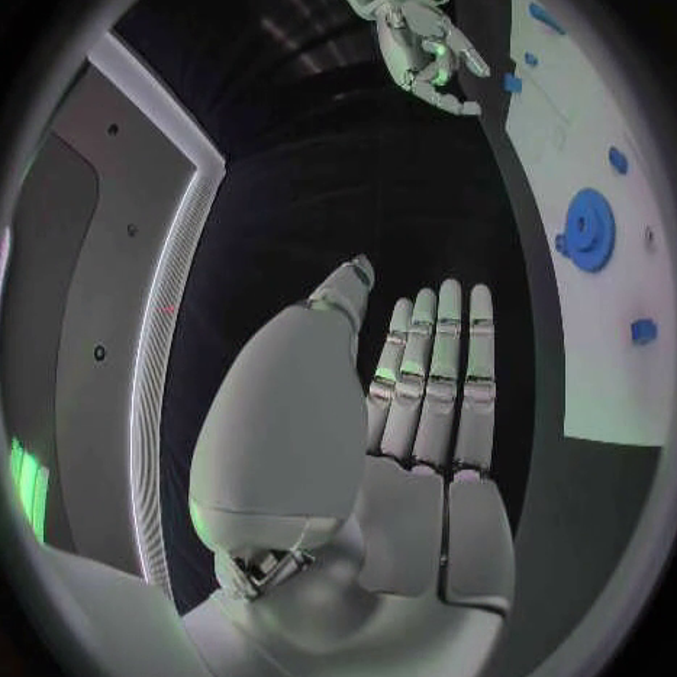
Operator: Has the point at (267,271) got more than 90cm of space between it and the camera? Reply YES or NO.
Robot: NO
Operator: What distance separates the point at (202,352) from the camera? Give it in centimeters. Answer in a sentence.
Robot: In camera coordinates, the point at (202,352) has a depth of 77.9cm.
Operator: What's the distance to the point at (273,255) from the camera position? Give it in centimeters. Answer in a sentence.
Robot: The range from the camera to the point at (273,255) is 73.8cm.
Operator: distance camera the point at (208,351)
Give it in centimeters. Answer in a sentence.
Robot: The image puts the point at (208,351) at a depth of 76.6cm.
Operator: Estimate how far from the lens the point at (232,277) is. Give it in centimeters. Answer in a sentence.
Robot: The image puts the point at (232,277) at a depth of 80.1cm.
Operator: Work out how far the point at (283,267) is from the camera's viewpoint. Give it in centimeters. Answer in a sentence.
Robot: The range from the camera to the point at (283,267) is 70.3cm.
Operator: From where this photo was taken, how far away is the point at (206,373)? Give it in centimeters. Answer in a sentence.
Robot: The depth of the point at (206,373) is 74.4cm.
